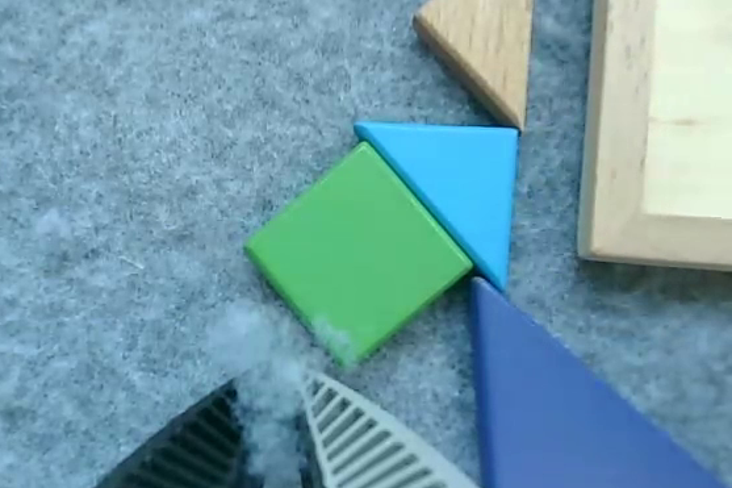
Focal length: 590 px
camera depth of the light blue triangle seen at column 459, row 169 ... 5 in.
